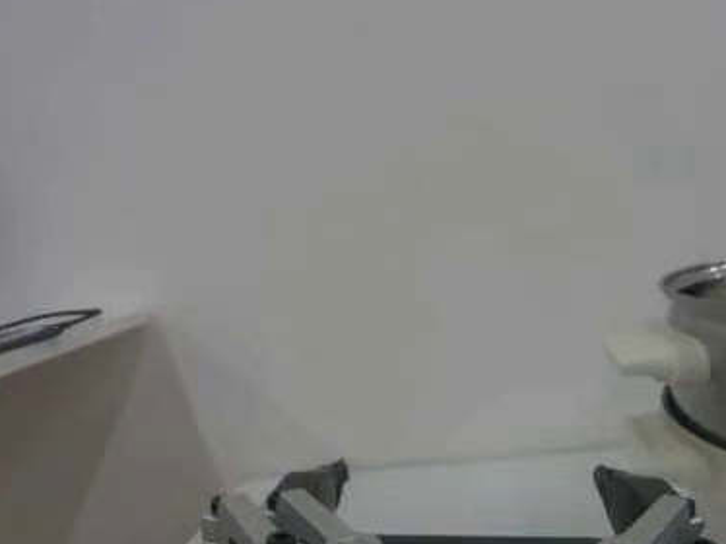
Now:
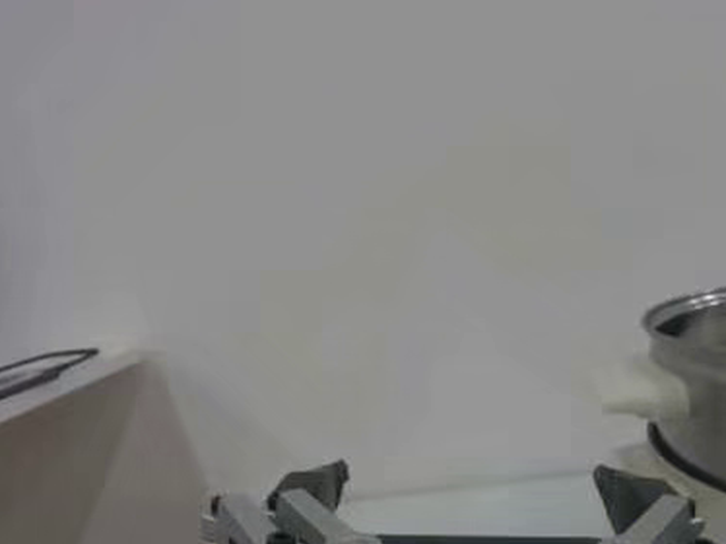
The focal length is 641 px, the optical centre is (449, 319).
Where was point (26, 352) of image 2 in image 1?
[28, 311]
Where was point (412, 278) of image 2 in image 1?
[421, 246]
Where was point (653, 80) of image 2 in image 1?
[673, 48]
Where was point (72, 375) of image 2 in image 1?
[74, 334]
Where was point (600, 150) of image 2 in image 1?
[616, 119]
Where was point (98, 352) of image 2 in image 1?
[100, 313]
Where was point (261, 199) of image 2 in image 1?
[268, 161]
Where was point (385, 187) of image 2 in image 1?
[395, 152]
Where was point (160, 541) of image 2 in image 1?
[161, 505]
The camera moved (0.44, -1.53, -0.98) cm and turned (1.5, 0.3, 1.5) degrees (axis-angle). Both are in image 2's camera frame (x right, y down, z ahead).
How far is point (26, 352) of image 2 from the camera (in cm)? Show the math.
Match in image 1: (28, 311)
Lens distortion: small
With the camera's turn undone = (28, 311) rotated by (-1.5, -0.3, -1.5) degrees = (23, 339)
Disparity in y = 339 - 352 = -13 px
Pixels from centre = 339 - 319 = 20 px
Depth = (focal length * move down - pixels from centre * move ahead) / disparity = (641 * (-1.53) - 20 * (-0.98)) / (-13) = (-980.73 - (-19.6)) / (-13) = -961.13 / (-13) = 73.9 cm
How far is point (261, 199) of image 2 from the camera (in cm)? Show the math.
Match in image 1: (268, 161)
Lens distortion: small
With the camera's turn undone = (268, 161) rotated by (-1.5, -0.3, -1.5) degrees = (262, 183)
Disparity in y = 183 - 199 = -16 px
Pixels from centre = 183 - 319 = -136 px
Depth = (focal length * move down - pixels from centre * move ahead) / disparity = (641 * (-1.53) - (-136) * (-0.98)) / (-16) = (-980.73 - 133.28) / (-16) = -1114.01 / (-16) = 69.6 cm
